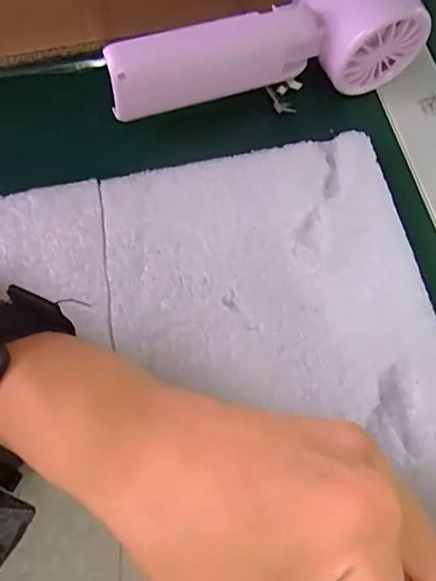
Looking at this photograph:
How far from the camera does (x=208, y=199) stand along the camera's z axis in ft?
0.83

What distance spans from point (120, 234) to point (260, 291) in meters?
0.07

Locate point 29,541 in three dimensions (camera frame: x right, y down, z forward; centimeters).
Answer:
(-7.3, 9.7, 19.7)

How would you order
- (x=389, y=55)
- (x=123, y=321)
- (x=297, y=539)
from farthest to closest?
(x=389, y=55) > (x=123, y=321) > (x=297, y=539)

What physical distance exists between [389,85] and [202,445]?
0.24 metres

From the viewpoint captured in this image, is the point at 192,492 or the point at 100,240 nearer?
the point at 192,492

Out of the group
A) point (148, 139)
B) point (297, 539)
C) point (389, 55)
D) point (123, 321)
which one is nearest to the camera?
point (297, 539)

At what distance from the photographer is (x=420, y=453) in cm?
21.3

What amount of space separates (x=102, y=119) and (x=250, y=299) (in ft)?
0.56

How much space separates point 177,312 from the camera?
0.756 ft

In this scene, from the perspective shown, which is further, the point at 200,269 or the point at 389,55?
the point at 389,55

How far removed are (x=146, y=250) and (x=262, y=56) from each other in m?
0.11

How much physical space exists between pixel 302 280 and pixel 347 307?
0.02 metres

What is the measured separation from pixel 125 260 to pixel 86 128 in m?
0.14

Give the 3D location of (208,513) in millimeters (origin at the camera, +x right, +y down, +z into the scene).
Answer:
(-3, 63, 143)

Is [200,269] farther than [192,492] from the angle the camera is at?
Yes

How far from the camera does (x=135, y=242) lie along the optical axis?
241mm

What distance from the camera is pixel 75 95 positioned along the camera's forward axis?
1.003ft

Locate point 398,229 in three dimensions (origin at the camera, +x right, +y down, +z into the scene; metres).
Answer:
(0.088, -0.030, 0.247)

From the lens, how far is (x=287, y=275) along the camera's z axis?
237mm

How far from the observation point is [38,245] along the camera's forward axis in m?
0.24

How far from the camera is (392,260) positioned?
0.24 m

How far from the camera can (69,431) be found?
15.2cm
